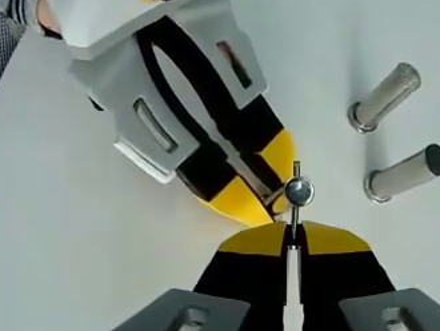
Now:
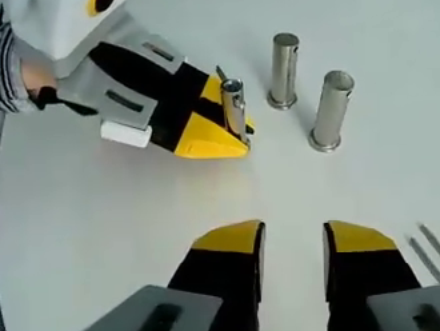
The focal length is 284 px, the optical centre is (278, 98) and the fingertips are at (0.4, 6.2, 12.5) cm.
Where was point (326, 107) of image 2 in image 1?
[406, 170]
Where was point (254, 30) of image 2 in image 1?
[367, 20]
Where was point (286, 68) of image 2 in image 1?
[390, 99]
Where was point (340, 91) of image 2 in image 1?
[432, 171]
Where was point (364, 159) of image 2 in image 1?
[401, 228]
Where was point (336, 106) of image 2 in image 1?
[416, 176]
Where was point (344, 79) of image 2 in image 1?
out of view
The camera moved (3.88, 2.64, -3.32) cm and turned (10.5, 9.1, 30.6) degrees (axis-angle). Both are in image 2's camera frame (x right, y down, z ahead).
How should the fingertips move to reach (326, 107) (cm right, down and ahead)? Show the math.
Same point in image 1: (406, 170)
Lens distortion: too large to triangulate
Estimated depth ≈ 18.9 cm
Right of the camera = (x − centre x) × depth ÷ focal length = (326 − 278) × 18.9 ÷ 284 = 3.2 cm
Down from the camera = (y − centre y) × depth ÷ focal length = (107 − 98) × 18.9 ÷ 284 = 0.6 cm
Offset = (right, down, depth) − fingertips = (3.2, 0.6, 18.9) − (0.4, 6.2, 12.5) = (2.8, -5.6, 6.4) cm
Is that point where the fingertips would close? no
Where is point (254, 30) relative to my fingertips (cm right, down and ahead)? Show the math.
Same point in image 1: (367, 20)
Lens distortion: too large to triangulate
Estimated depth ≈ 33.6 cm
Right of the camera ≈ -3.0 cm
Down from the camera ≈ -8.3 cm
Offset = (right, down, depth) − fingertips = (-3.0, -8.3, 33.6) − (0.4, 6.2, 12.5) = (-3.4, -14.5, 21.1) cm
Is that point where the fingertips would close? no
